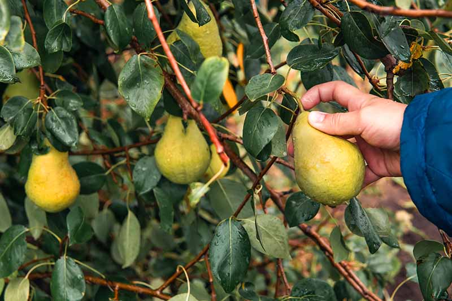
The longest visible dimension of the leaf at <230, 253> is 7.4 centimetres.
The actual distance between the yellow pear at <326, 165> and the leaf at <230, 253> is close to 13.3 centimetres.
The estimated depth of the leaf at <230, 253> from the camera is 73.3 centimetres.
To fit around the leaf at <230, 253>, the fingers should spread 4.1 centimetres.
